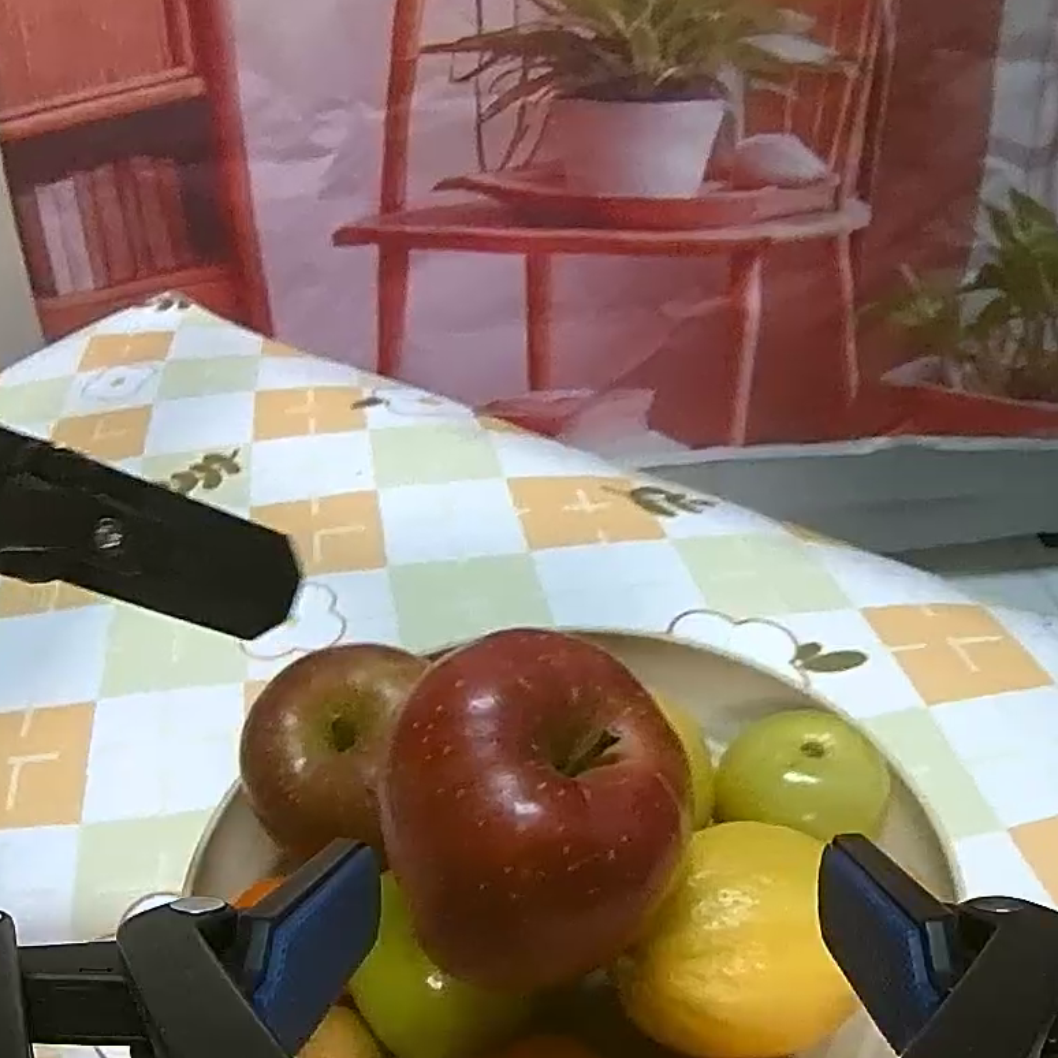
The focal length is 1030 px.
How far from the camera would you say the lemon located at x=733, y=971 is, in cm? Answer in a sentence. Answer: The estimated depth of the lemon located at x=733, y=971 from the camera is 19.0 cm.
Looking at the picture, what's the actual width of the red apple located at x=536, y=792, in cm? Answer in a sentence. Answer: The estimated width of the red apple located at x=536, y=792 is 5.6 cm.
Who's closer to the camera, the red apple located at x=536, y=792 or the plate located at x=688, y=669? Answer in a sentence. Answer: Measured from the camera, the closer of the red apple located at x=536, y=792 and the plate located at x=688, y=669 is the red apple.
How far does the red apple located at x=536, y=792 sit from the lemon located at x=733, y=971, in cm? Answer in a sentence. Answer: The red apple located at x=536, y=792 lies at a distance from the lemon located at x=733, y=971 of about 5.7 cm.
